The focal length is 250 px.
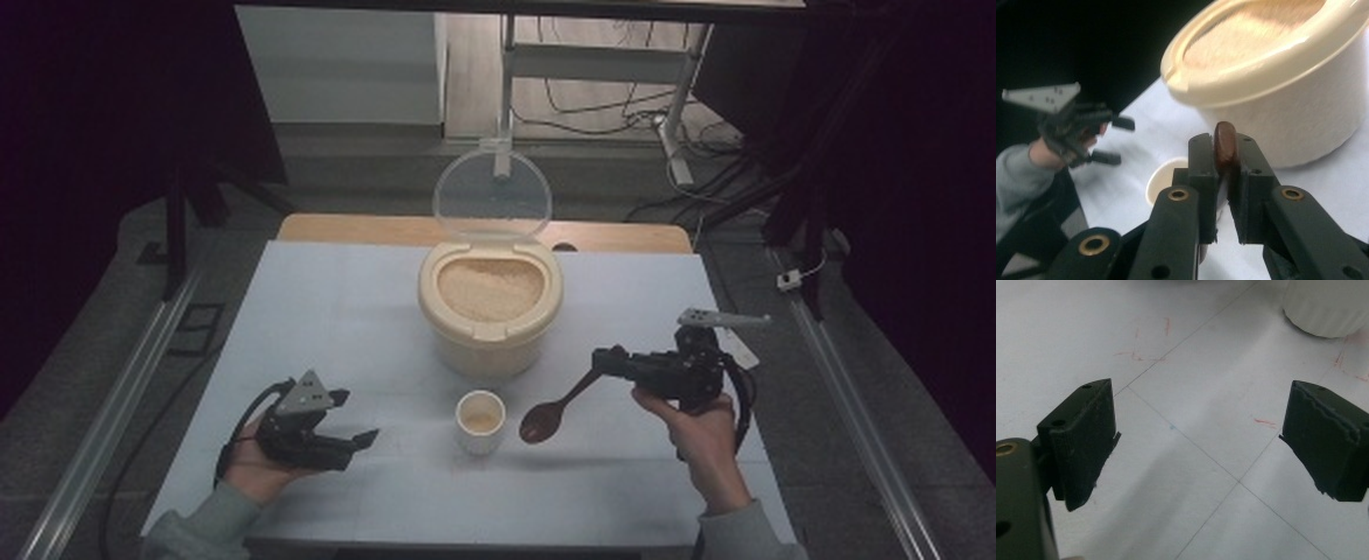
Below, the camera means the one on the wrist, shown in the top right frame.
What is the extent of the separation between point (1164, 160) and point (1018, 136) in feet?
3.192

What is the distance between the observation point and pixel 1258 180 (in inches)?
2.99

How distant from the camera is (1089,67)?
1169 millimetres

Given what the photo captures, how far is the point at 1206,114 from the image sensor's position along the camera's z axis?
24.5cm

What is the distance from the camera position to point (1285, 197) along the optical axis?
0.068 metres

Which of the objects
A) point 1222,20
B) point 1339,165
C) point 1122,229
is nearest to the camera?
point 1339,165

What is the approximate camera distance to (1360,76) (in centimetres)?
20.7

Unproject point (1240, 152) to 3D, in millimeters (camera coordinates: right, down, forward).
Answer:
(21, 4, 91)

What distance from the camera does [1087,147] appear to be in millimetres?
442

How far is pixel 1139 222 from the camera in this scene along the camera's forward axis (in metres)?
0.351

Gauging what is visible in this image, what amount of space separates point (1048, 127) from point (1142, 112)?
0.220 meters

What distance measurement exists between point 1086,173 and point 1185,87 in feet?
1.264

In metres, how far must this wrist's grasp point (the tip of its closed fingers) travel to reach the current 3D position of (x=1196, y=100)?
0.101

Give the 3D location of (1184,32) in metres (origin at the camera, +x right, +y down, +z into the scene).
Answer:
(0.002, -0.125, 0.294)

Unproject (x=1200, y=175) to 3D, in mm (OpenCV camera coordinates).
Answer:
(6, 11, 79)

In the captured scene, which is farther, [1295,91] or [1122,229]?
[1122,229]

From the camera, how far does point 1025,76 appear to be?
105.9 centimetres

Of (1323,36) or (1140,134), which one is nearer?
(1323,36)

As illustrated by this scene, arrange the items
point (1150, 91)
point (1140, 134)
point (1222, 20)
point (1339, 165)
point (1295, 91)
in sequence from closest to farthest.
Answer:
point (1295, 91) < point (1339, 165) < point (1222, 20) < point (1140, 134) < point (1150, 91)

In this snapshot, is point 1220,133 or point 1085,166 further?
point 1085,166

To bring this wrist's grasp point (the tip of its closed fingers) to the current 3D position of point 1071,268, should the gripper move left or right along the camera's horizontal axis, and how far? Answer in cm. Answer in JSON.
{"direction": "left", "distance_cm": 3.8}

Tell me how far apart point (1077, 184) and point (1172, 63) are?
0.367 metres

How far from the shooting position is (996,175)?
44.2cm

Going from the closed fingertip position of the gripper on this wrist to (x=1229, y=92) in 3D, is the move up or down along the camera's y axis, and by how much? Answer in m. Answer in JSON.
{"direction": "up", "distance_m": 0.041}

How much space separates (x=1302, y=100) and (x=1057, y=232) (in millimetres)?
511

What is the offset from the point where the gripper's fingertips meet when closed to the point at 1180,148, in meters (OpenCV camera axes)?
(-0.018, 0.008, 0.301)

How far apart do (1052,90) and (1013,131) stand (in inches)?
36.01
